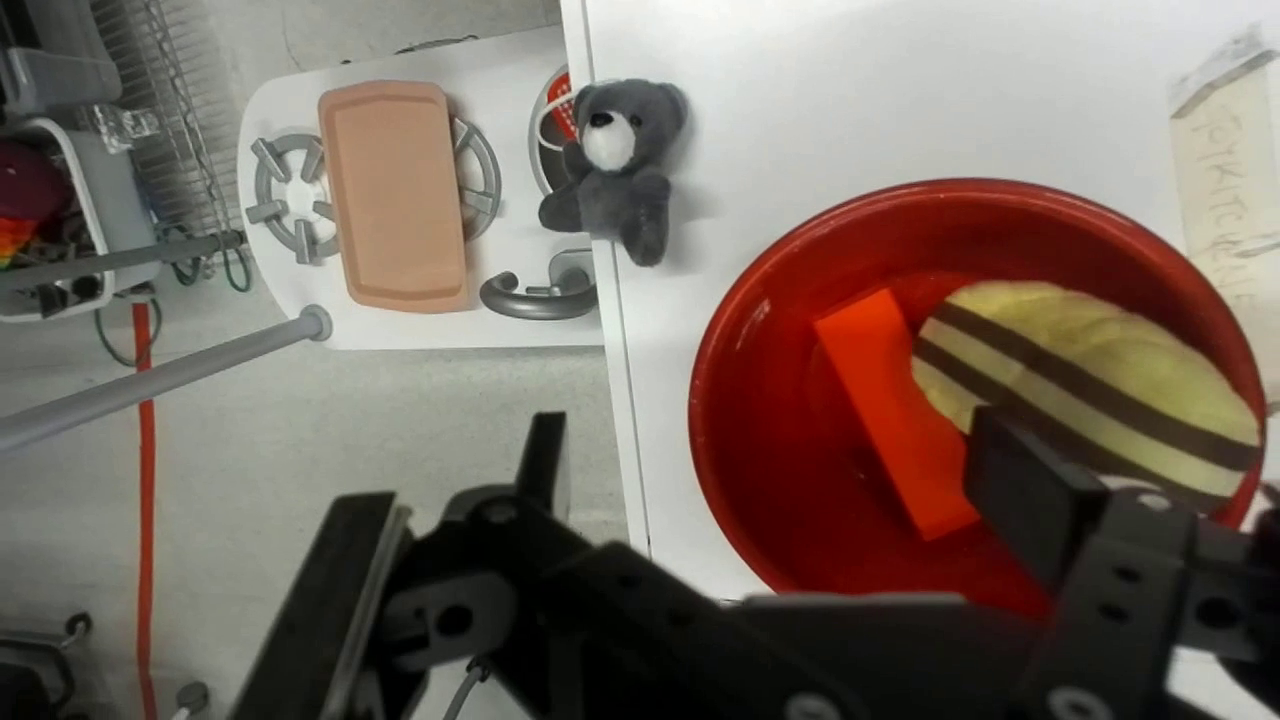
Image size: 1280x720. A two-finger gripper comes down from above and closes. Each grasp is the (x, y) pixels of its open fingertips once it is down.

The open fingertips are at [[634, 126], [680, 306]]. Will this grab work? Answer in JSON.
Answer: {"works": false, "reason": "finger_hits_object"}

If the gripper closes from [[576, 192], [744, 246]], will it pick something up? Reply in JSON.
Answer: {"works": false, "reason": "finger_hits_object"}

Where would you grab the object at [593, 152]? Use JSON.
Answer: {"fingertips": [[616, 49], [642, 286]]}

